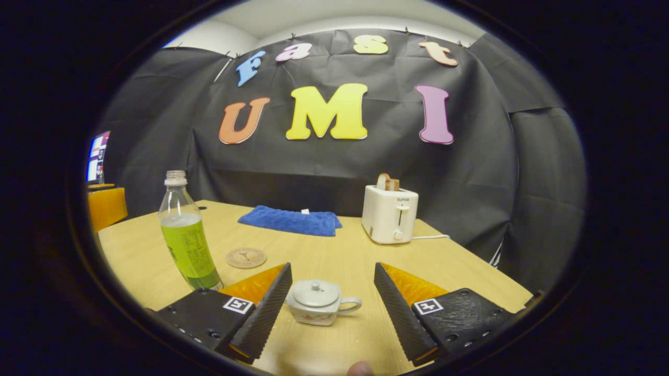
### Estimate how far from the lens point (329, 216) is.
about 67.1 cm

### I'm wondering how far the small teapot near (320, 301) is from point (272, 128).
about 86.3 cm

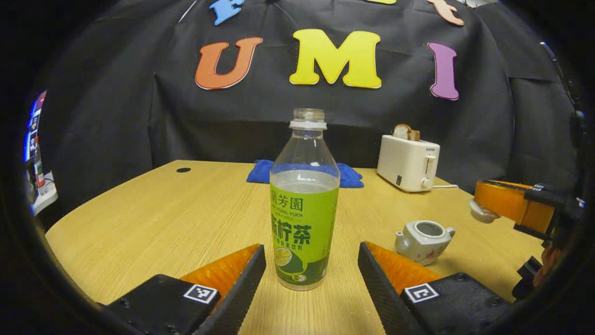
### Estimate how far from the lens the wooden table near (169, 220) is.
about 26.3 cm

### I'm wondering how far the white toaster near (408, 161) is from the uncapped bottle near (304, 214).
about 40.7 cm

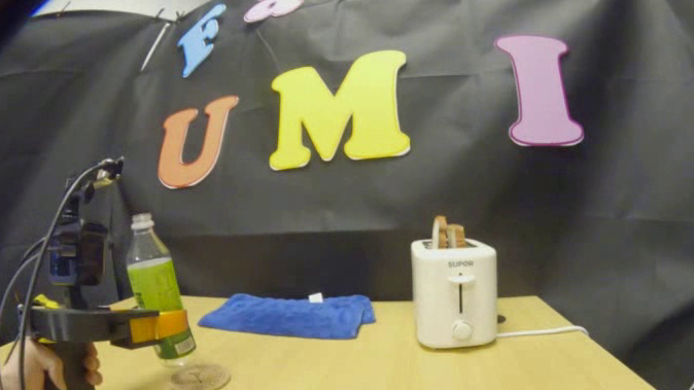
### Estimate how far from the lens point (217, 380) is.
about 36.6 cm

### I'm wondering how far the blue cloth near (290, 313) is from the white toaster near (455, 290).
about 36.4 cm

